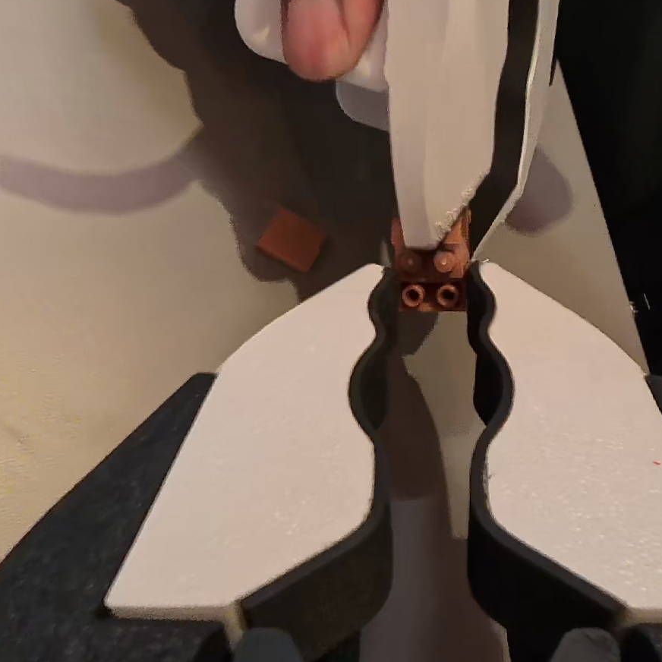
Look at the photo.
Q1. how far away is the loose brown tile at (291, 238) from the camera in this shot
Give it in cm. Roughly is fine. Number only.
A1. 18

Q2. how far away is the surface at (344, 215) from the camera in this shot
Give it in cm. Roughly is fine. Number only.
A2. 19

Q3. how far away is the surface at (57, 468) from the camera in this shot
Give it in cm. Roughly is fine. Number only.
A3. 14

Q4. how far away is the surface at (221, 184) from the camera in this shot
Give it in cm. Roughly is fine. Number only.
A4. 18

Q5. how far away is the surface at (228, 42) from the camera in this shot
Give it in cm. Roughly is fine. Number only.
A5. 20

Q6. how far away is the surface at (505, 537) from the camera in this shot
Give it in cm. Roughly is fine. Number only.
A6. 7

